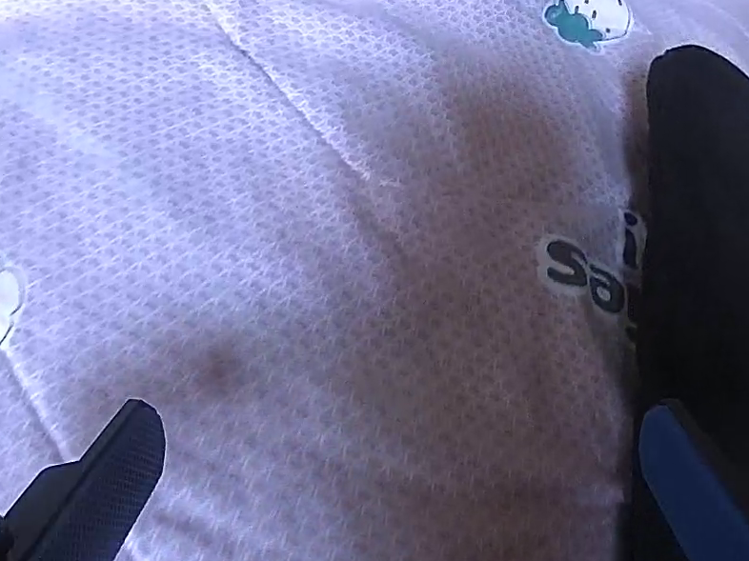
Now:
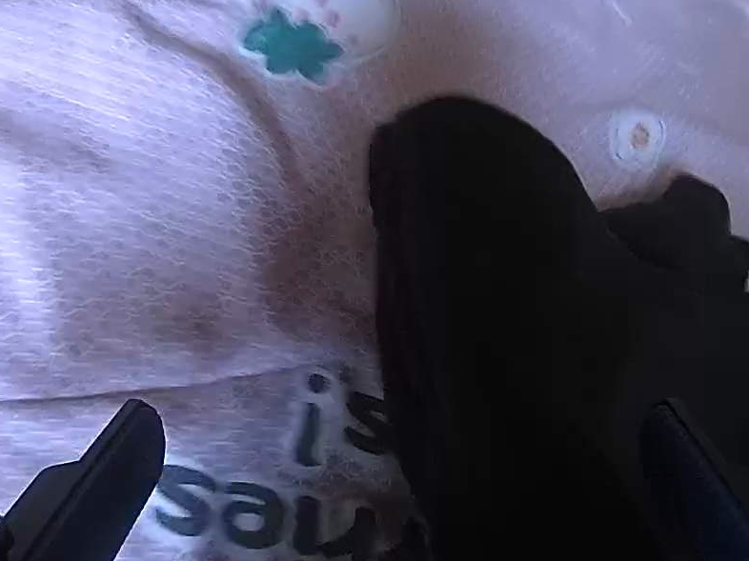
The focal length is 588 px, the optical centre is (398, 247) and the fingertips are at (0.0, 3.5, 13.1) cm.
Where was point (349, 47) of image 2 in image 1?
[606, 33]
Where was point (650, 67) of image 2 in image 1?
out of view
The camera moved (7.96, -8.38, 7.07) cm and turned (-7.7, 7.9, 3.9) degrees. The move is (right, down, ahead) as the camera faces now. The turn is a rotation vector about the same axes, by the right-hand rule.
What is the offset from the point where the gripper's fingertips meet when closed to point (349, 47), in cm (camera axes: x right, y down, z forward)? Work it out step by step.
In image 1: (606, 33)
Lens distortion: too large to triangulate
Estimated depth ≈ 20.6 cm
Right of the camera ≈ -1.8 cm
Down from the camera ≈ -7.3 cm
Offset = (right, down, depth) - fingertips = (-1.8, -7.3, 20.6) - (0.0, 3.5, 13.1) = (-1.8, -10.8, 7.5) cm
Between the fingers? no
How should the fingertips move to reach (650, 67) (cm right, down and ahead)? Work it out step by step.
In image 1: out of view, so can't triangulate
Estimated depth ≈ 28.5 cm
Right of the camera ≈ 13.5 cm
Down from the camera ≈ -9.7 cm
Offset = (right, down, depth) - fingertips = (13.5, -9.7, 28.5) - (0.0, 3.5, 13.1) = (13.5, -13.2, 15.4) cm
Between the fingers? no
